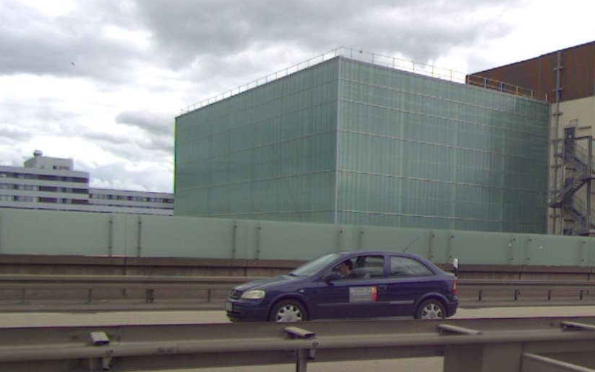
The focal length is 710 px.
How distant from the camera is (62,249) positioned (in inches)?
715

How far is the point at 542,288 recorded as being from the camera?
22572 mm

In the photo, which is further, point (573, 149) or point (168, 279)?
point (573, 149)

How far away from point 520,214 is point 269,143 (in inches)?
863

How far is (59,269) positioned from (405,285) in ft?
27.8

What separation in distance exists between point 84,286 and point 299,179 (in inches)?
1463

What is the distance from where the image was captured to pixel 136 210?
741 inches

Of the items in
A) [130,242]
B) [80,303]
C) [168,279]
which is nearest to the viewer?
[80,303]

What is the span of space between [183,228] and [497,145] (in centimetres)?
4391

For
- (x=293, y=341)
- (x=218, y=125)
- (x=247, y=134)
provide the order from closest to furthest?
(x=293, y=341), (x=247, y=134), (x=218, y=125)

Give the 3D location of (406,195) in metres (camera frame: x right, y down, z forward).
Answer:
(8.23, 0.65, 53.28)

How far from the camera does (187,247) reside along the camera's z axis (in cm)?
1914

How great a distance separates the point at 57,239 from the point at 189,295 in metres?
3.25

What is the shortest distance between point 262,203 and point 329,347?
55.2m

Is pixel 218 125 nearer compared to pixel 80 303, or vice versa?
pixel 80 303

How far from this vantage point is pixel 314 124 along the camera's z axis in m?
53.3

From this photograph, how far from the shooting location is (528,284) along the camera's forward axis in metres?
22.4

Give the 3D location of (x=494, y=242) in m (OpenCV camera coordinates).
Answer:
(6.32, 1.68, 22.20)

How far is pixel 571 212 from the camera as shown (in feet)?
188

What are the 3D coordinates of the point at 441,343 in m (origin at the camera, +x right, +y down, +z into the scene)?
(1.18, 1.25, 5.71)

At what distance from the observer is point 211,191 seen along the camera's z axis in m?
70.6

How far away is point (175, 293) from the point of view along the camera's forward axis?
18.8m
